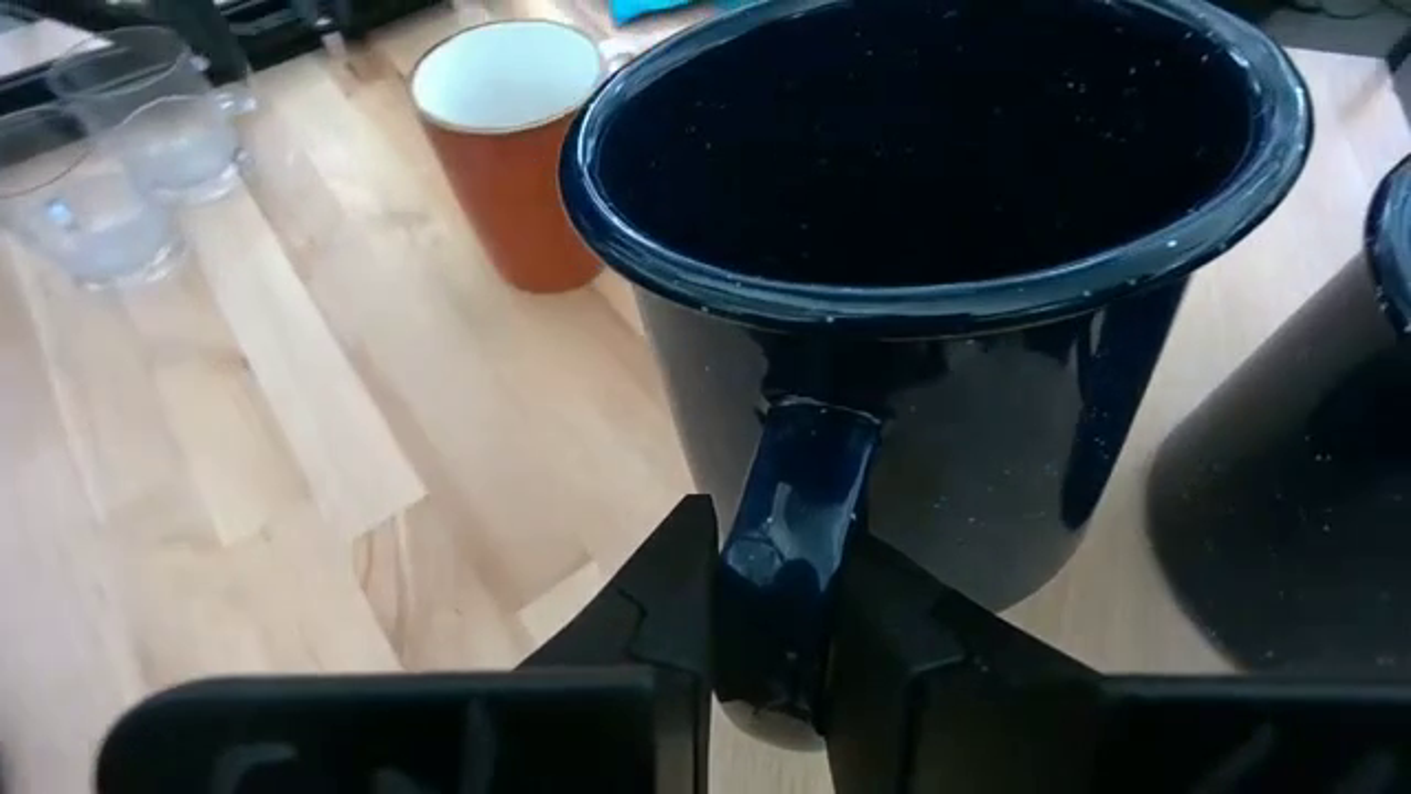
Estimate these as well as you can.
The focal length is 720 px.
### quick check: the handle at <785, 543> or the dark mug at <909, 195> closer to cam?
the handle

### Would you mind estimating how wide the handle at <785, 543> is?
1.4 cm

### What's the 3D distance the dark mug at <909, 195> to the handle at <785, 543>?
10.5 cm

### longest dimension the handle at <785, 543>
4.2 cm

